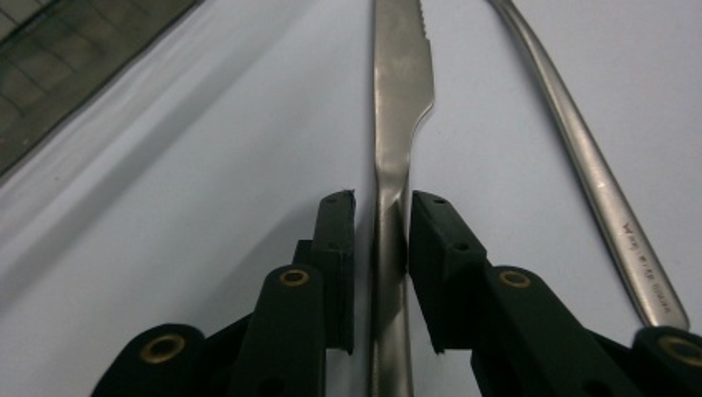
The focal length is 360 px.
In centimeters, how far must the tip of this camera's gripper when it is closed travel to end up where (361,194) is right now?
1.3

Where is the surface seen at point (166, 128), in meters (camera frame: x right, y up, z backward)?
(-0.064, 0.024, -0.123)

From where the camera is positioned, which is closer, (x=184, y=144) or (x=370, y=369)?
(x=370, y=369)

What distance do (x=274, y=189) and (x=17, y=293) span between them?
86 millimetres

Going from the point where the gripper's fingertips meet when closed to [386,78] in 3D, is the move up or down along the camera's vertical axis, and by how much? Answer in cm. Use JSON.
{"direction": "up", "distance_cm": 5.0}

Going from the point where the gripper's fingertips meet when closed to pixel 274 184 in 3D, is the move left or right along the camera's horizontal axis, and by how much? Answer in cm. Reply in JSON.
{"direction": "left", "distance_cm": 3.5}

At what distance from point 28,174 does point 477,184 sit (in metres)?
0.151

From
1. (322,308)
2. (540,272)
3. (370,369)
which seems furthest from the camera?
(540,272)

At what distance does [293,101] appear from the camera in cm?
12.7

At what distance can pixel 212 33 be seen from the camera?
0.428 ft

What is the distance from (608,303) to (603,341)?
7.1 centimetres

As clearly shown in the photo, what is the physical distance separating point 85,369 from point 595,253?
0.166 meters

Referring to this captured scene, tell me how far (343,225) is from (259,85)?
0.234 feet

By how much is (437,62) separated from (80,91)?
0.122 m

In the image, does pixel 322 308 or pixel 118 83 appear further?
pixel 118 83

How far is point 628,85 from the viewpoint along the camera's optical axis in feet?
0.434

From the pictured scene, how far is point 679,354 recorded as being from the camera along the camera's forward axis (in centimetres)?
5.3

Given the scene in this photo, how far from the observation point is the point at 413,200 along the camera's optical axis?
9.5 centimetres

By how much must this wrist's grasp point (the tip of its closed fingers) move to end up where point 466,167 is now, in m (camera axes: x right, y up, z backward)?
(0.030, 0.018, -0.010)

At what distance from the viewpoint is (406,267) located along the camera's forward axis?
9.7 centimetres

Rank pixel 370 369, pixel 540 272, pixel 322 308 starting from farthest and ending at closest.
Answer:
1. pixel 540 272
2. pixel 370 369
3. pixel 322 308

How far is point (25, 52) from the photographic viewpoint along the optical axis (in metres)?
0.095

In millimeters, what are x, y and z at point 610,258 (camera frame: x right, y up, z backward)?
(87, -20, -119)

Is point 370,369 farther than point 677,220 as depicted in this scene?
No

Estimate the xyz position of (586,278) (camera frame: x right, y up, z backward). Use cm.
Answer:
(7.8, -2.6, -11.8)

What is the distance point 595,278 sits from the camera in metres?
0.118

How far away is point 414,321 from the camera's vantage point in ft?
0.313
